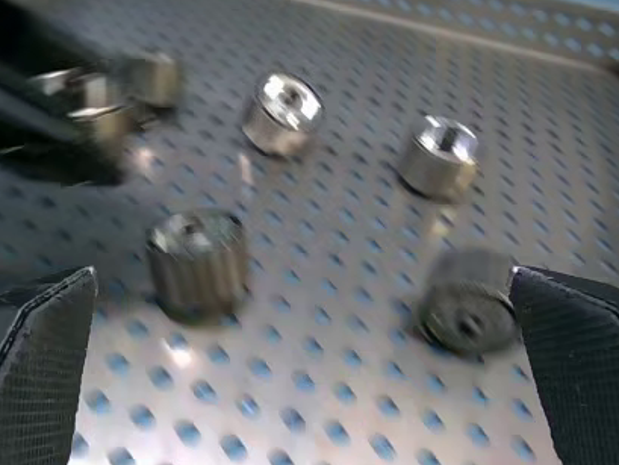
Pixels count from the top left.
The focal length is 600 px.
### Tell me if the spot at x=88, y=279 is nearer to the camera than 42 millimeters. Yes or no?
No

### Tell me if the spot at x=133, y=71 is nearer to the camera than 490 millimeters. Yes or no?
Yes

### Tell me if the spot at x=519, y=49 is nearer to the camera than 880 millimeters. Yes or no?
Yes

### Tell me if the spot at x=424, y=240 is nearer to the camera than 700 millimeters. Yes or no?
Yes

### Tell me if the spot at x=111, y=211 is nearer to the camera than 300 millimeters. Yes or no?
Yes

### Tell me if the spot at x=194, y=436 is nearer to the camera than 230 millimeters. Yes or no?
Yes

